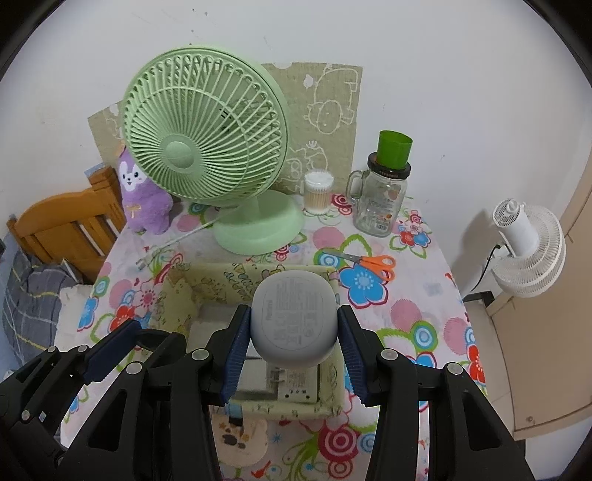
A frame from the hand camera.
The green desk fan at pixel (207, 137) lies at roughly 0.185 m from the camera.
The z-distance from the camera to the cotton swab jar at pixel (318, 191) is 0.405 m.
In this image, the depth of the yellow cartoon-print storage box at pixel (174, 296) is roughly 0.244 m.
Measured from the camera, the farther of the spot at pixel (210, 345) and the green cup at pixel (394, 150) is the green cup at pixel (394, 150).
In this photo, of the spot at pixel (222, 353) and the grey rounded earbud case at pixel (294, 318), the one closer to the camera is the spot at pixel (222, 353).
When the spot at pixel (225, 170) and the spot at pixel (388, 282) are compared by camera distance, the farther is the spot at pixel (388, 282).
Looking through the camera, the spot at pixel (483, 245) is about 0.653 m away.
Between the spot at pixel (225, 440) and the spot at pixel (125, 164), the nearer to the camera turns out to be the spot at pixel (225, 440).
